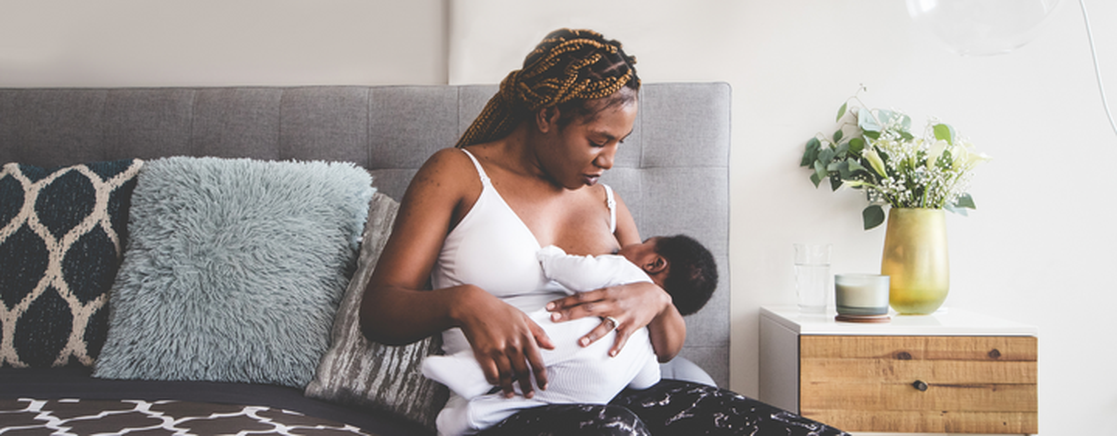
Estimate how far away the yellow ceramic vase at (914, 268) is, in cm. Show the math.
Endpoints: (915, 207), (914, 315)
True span ≈ 29.7 cm
Span in pixels = √((915 − 914)² + (315 − 207)²) = 108 px
Focal length ≈ 590 px
Depth = focal length × true span / span in pixels = 590 × 29.7 / 108 = 162.2 cm
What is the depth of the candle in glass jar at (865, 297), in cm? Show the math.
Endpoints: (835, 294), (889, 294)
True span ≈ 14.0 cm
Span in pixels = 889 − 835 = 54 px
Depth = focal length × true span / span in pixels = 590 × 14.0 / 54 = 153.0 cm
